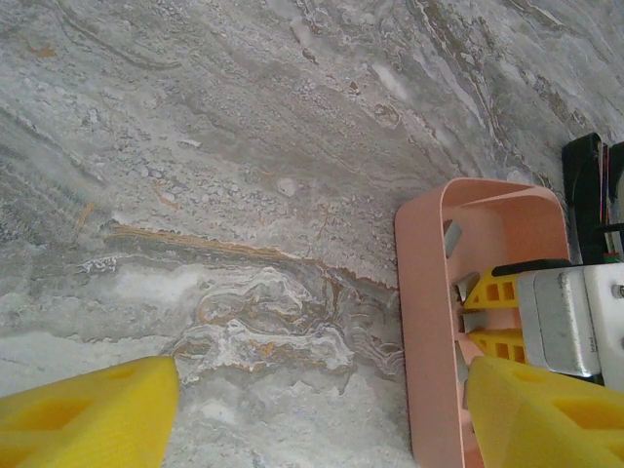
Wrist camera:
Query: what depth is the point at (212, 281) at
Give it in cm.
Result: approximately 18.0 centimeters
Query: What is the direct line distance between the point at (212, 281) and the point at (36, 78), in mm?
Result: approximately 110 millimeters
